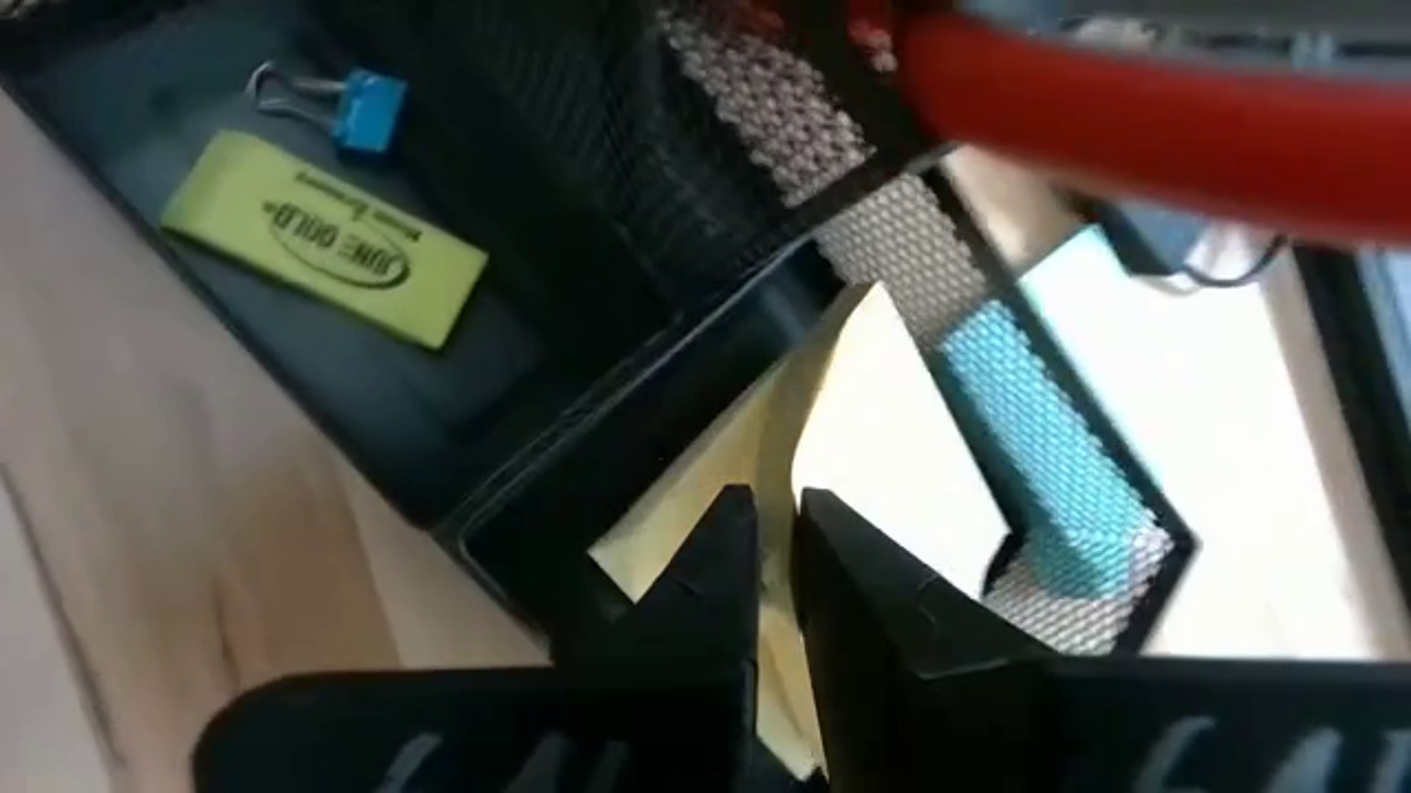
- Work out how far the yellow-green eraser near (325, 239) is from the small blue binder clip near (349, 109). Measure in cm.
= 2.6
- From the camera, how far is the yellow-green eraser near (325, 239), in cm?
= 12.4
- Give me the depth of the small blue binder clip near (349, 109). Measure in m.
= 0.130
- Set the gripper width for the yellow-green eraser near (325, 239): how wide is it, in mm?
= 21
